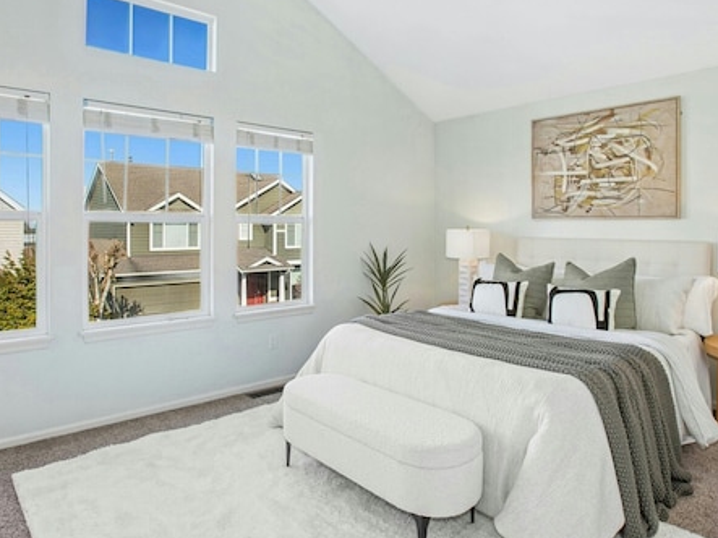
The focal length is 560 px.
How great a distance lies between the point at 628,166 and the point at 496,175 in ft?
4.00

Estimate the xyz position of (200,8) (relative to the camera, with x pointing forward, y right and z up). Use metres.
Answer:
(4.05, -1.14, 1.87)

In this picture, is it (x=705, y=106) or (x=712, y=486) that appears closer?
(x=712, y=486)

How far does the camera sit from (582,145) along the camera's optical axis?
449 centimetres

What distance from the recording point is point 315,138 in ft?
15.6

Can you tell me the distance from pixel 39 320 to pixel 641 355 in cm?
347

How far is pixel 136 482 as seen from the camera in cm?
282

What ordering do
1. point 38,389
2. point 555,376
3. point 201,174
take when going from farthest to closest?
point 201,174
point 38,389
point 555,376

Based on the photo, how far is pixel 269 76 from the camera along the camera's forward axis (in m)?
4.43

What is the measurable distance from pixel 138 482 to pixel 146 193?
1997 mm

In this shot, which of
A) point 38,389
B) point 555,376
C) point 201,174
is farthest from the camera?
point 201,174

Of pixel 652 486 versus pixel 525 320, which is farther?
pixel 525 320

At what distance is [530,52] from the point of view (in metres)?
4.28

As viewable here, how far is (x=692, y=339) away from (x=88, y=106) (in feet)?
13.4

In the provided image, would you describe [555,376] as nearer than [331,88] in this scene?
Yes

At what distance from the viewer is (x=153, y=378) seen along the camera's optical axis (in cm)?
393

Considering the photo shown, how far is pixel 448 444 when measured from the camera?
2169 mm

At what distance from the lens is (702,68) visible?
3.83m

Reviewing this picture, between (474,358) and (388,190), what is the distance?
2.98 metres

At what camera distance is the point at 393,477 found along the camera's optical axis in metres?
2.24

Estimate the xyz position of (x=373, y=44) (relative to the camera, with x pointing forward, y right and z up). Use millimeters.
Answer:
(4897, 130, 1964)

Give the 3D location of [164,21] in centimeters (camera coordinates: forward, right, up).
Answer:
(396, -136, 174)

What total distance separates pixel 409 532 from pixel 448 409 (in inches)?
21.8
